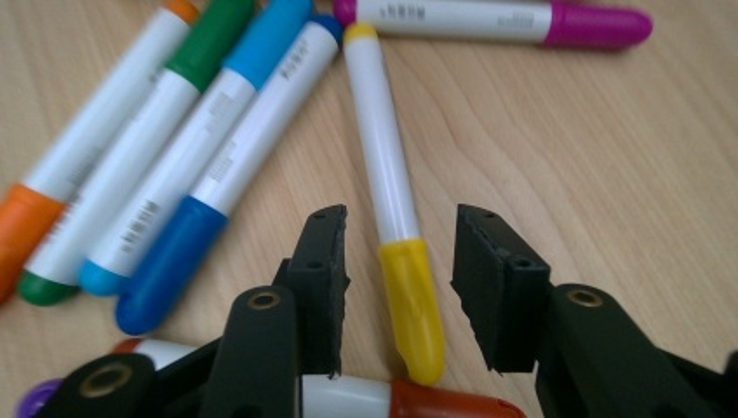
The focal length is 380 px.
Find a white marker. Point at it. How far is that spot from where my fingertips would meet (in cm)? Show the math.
Where the fingertips would meet: pixel (398, 231), depth ≈ 11.2 cm
White marker: pixel (402, 256), depth ≈ 12.8 cm
Ahead = object depth - fingertip depth = 12.8 - 11.2 = 1.6 cm
Right of the fingertips ≈ 0.3 cm
Down from the fingertips ≈ 1.0 cm
Distance = sqrt(ahead^2 + right^2 + down^2) = sqrt(1.6^2 + 0.3^2 + 1.0^2) = 1.9 cm
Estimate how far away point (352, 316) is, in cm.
13.7
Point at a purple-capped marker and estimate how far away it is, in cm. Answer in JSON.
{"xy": [557, 23], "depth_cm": 15.5}
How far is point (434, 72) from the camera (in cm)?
16.2
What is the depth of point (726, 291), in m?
0.15
